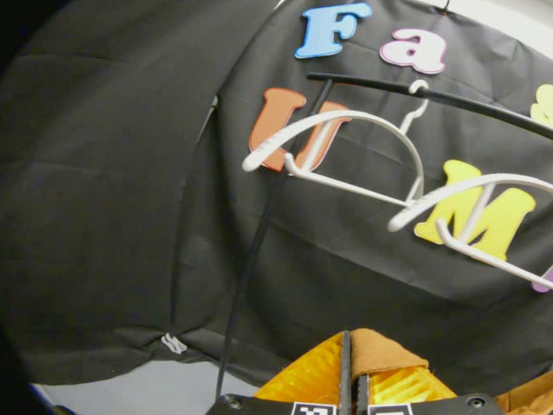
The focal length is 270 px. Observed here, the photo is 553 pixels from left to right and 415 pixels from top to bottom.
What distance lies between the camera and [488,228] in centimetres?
53.5

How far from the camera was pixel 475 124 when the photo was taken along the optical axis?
546mm

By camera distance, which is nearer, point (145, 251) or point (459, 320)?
point (459, 320)

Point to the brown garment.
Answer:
[381, 354]

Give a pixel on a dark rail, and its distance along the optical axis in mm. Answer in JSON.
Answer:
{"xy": [493, 110], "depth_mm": 185}

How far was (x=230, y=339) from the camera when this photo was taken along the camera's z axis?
529mm

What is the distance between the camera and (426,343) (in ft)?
1.958

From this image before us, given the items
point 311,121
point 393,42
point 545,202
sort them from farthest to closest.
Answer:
point 393,42 > point 545,202 > point 311,121

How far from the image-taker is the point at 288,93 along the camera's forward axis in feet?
2.418

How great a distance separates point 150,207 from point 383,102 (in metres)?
0.766

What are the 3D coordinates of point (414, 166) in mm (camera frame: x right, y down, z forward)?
(355, -128, 617)

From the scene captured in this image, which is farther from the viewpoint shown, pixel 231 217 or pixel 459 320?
pixel 231 217

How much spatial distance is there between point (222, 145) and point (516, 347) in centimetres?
121.0

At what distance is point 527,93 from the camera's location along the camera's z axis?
0.459 m

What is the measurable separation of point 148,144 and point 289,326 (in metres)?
0.753

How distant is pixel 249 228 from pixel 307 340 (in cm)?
44.1

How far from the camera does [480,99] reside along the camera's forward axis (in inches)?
21.08

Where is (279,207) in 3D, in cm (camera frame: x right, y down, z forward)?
(0.9, 0.1, 75.7)

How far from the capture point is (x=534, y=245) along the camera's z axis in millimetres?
475
